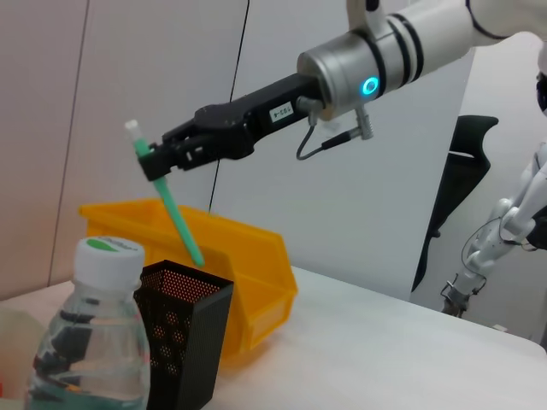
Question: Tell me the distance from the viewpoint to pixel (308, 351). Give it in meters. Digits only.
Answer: 0.602

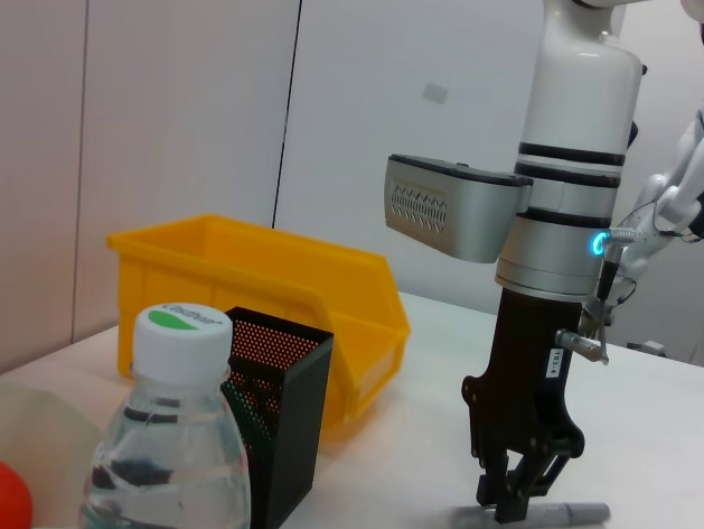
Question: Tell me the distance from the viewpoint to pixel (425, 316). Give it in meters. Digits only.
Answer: 0.831

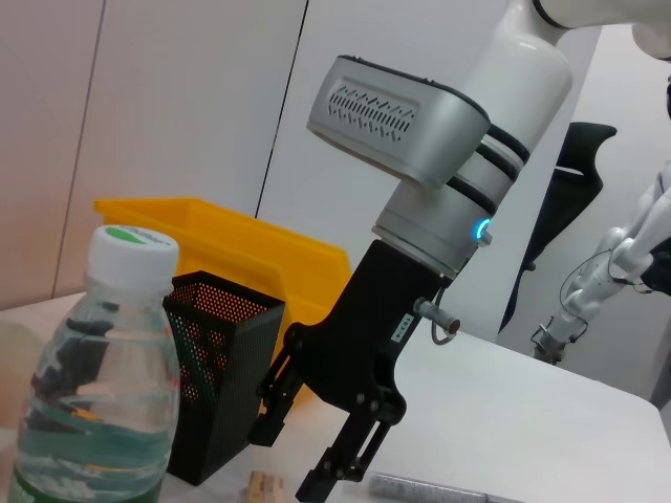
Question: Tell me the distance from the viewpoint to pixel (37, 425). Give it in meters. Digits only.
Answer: 0.235

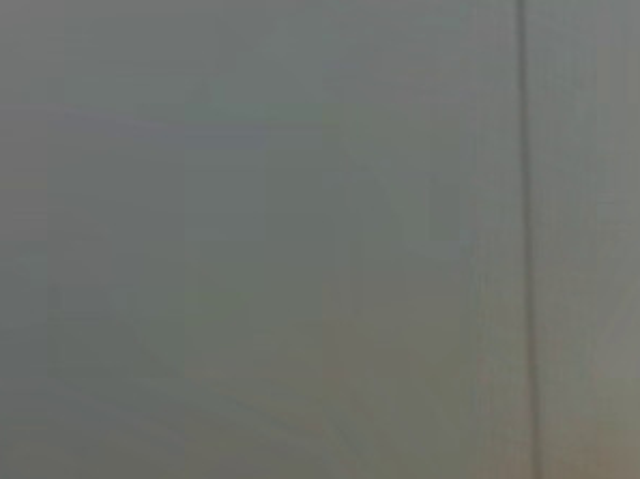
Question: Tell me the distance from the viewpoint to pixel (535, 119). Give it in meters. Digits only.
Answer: 0.417

